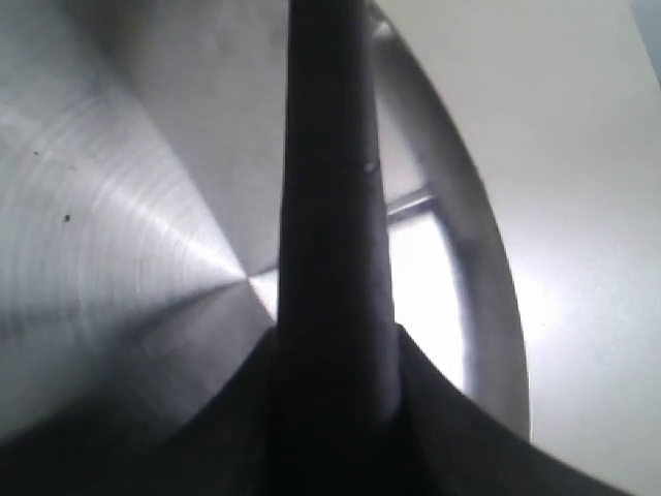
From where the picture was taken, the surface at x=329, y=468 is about 6.6 cm away.
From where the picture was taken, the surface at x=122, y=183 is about 13.0 cm away.
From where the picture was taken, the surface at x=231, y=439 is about 7.1 cm away.
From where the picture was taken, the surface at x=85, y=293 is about 11.6 cm away.
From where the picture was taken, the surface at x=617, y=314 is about 35.2 cm away.
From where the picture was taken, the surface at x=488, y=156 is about 28.4 cm away.
